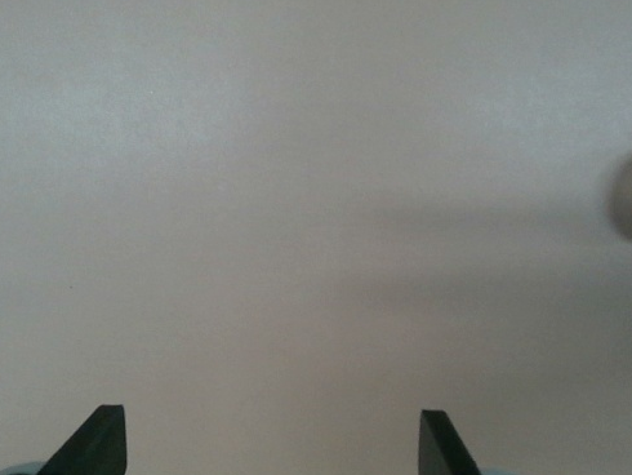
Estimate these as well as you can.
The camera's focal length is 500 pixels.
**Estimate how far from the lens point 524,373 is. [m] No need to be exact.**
About 0.65m.

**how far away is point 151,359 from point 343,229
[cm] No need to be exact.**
I'd say 29cm.

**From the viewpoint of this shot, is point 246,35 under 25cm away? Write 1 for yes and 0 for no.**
0

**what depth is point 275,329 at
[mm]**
Somewhere near 622mm.

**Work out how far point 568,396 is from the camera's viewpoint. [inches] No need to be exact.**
I'd say 26in.

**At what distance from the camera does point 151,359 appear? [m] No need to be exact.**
I'd say 0.62m.

